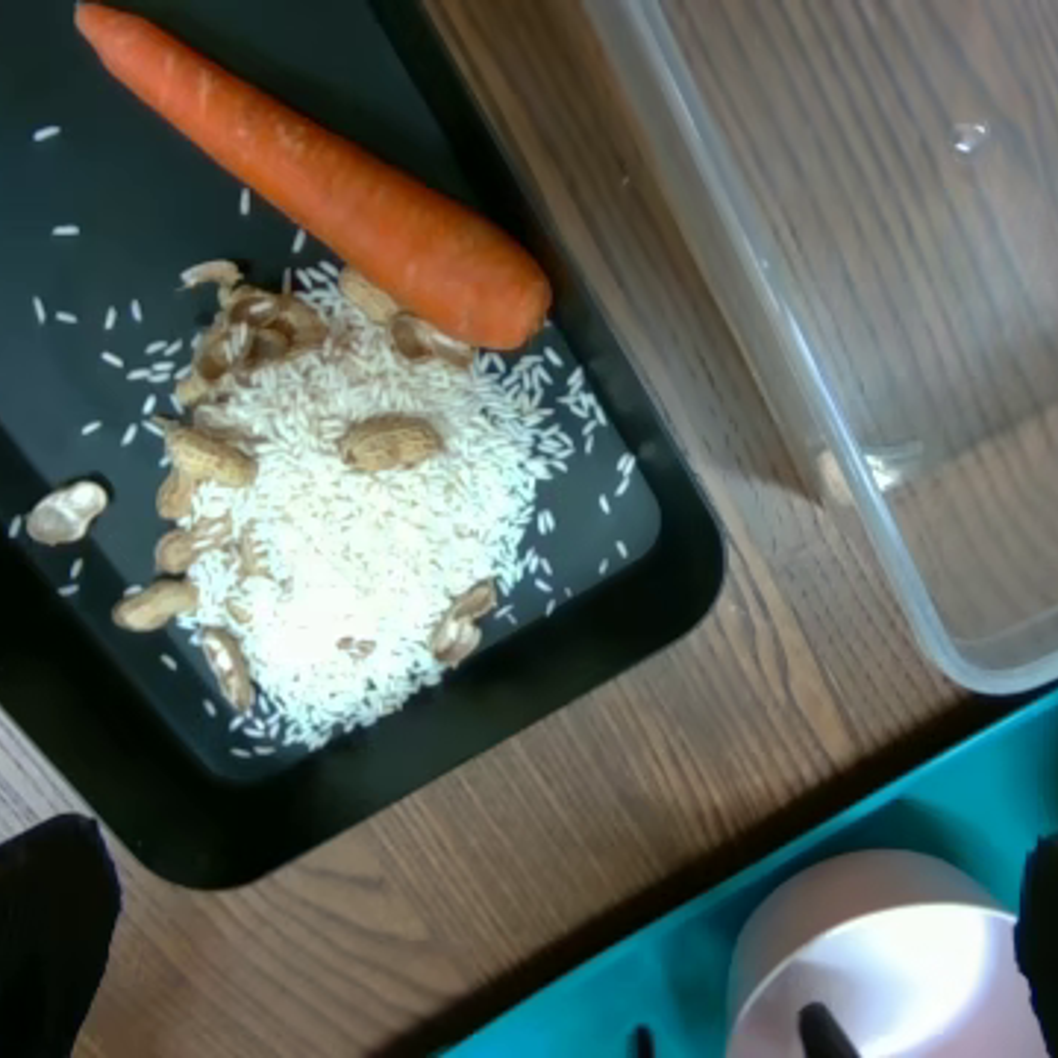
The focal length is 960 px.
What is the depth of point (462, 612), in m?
0.290
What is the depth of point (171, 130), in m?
0.248
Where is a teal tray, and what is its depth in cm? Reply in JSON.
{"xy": [968, 809], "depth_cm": 33.2}
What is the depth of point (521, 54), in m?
0.252
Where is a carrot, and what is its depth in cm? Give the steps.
Location: (459, 274)
Opposite edges: (101, 58), (543, 323)
Span in the image = sqrt((543 - 101)**2 + (323 - 58)**2) = 515 px
Real span ~ 12.6 cm
Distance from the camera = focal length * real span / span in the image = 960 * 12.6 / 515 = 23.5 cm
